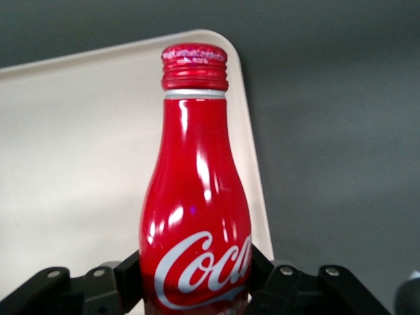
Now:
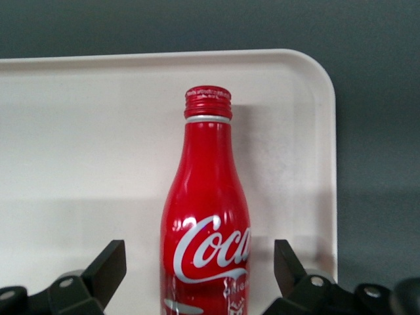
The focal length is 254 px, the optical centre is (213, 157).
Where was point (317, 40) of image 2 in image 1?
[223, 18]
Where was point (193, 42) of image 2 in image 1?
[132, 34]
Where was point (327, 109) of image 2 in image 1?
[236, 69]
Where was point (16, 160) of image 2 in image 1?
[16, 149]
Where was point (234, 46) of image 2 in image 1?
[163, 32]
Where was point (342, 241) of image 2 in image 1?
[263, 159]
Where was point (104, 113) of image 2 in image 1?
[75, 101]
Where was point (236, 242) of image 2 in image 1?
moved
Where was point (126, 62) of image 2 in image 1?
[83, 58]
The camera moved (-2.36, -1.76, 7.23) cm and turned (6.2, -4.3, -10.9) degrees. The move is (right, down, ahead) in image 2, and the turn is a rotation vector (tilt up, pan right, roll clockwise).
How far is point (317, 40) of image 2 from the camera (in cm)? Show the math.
Match in image 1: (223, 18)
Lens distortion: small
Without the rotation = (223, 18) rotated by (-6.2, 4.3, 10.9) degrees = (264, 57)
Parallax in x = 264 - 317 = -53 px
Pixels from centre = 264 - 213 = 51 px
Depth = (focal length * move right - pixels from centre * move ahead) / parallax = (254 * (-2.36) - 51 * 7.23) / (-53) = (-599.44 - 368.73) / (-53) = -968.17 / (-53) = 18.3 cm
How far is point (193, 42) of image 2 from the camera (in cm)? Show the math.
Match in image 1: (132, 34)
Lens distortion: small
Without the rotation = (132, 34) rotated by (-6.2, 4.3, 10.9) degrees = (176, 58)
Parallax in x = 176 - 193 = -17 px
Pixels from centre = 176 - 213 = -37 px
Depth = (focal length * move right - pixels from centre * move ahead) / parallax = (254 * (-2.36) - (-37) * 7.23) / (-17) = (-599.44 - (-267.51)) / (-17) = -331.93 / (-17) = 19.5 cm
